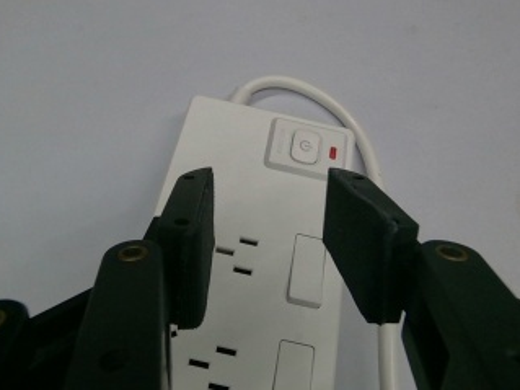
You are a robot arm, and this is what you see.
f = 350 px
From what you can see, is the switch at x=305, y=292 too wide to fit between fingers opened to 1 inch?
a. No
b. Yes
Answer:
a. No
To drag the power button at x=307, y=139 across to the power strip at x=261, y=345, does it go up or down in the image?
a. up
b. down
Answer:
b. down
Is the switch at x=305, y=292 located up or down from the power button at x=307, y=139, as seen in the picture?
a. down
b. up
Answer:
a. down
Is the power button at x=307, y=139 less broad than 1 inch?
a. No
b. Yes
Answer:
b. Yes
